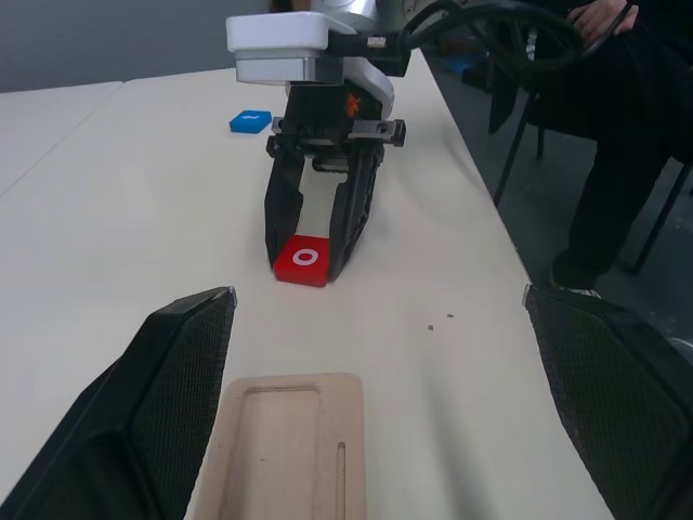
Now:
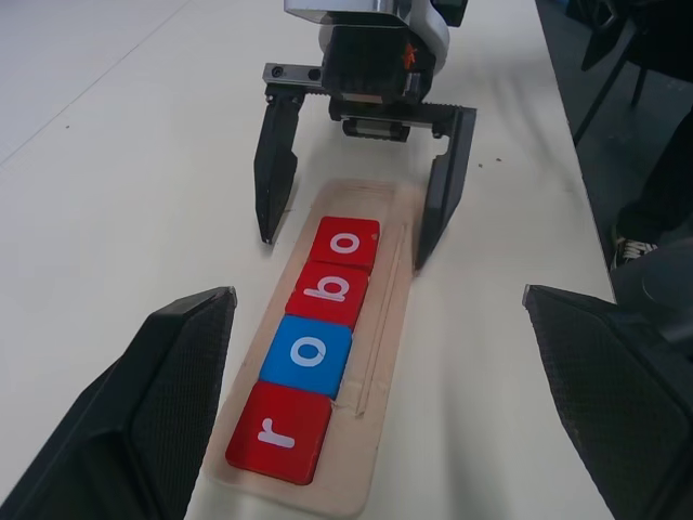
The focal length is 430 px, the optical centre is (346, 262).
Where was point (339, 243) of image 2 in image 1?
moved
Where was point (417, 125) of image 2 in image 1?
moved
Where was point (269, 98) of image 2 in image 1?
moved
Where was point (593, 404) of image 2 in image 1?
on the gripper
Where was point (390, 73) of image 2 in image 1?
moved
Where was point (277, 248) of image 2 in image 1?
hidden
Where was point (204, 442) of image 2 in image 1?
on the gripper
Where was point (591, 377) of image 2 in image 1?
on the gripper
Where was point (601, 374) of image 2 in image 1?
on the gripper
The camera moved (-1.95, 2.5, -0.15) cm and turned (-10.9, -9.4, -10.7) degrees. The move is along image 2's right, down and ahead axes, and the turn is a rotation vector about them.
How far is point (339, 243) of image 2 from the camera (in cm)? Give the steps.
Same point in image 1: it moved, so can't triangulate
Estimated depth ≈ 20.8 cm
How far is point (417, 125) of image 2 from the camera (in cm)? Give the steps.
Same point in image 1: it moved, so can't triangulate
Estimated depth ≈ 21.9 cm
